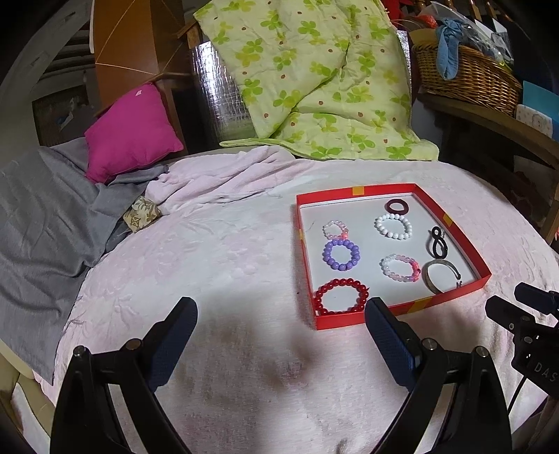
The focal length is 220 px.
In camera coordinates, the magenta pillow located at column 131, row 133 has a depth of 54.8 cm.
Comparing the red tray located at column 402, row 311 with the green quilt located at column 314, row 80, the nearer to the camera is the red tray.
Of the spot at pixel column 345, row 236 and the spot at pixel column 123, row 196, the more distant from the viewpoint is the spot at pixel column 123, row 196.
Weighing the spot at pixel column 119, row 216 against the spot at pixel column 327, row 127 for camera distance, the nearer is the spot at pixel column 119, row 216.
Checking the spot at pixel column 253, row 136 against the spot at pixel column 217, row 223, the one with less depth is the spot at pixel column 217, row 223.
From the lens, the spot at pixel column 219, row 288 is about 29.5 cm away.
